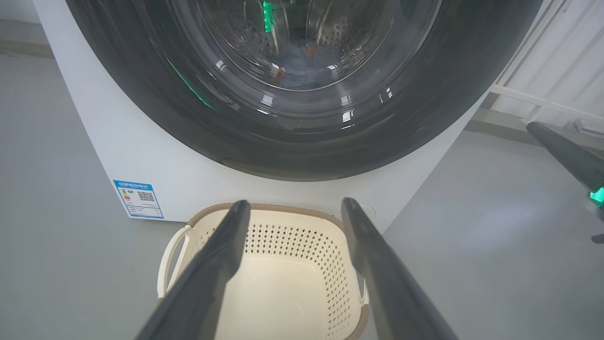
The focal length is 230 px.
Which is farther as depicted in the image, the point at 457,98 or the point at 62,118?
the point at 62,118

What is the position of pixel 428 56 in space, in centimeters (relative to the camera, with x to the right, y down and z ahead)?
(14.6, -12.6, 26.2)

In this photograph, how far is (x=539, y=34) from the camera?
41.77 inches

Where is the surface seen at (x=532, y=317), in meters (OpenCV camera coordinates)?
(0.515, 0.342, 0.481)

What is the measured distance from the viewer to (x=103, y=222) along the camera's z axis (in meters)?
0.460

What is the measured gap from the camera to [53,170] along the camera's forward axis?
20.26 inches

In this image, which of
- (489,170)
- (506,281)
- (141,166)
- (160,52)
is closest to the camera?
(160,52)

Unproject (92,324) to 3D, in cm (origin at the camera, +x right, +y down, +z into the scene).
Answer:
(-32.6, 24.6, 33.3)

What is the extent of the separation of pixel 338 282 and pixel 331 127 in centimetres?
28.2

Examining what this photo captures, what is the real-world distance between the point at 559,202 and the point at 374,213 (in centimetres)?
97.3

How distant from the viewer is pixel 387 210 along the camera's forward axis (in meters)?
0.495

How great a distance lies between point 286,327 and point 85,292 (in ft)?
1.128

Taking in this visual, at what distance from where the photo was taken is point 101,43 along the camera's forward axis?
0.222 metres

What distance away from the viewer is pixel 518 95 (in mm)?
1258

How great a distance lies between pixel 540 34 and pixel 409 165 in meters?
1.359

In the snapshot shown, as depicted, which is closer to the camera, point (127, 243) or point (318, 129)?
point (318, 129)

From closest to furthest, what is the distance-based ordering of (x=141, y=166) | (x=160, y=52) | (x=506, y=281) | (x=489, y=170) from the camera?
1. (x=160, y=52)
2. (x=141, y=166)
3. (x=506, y=281)
4. (x=489, y=170)

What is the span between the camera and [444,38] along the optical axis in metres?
0.248

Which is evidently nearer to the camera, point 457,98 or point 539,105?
point 457,98

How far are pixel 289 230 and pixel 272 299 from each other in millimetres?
128

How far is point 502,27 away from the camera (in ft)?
0.734

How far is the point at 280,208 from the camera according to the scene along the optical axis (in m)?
0.418

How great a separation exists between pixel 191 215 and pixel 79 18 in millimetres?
352
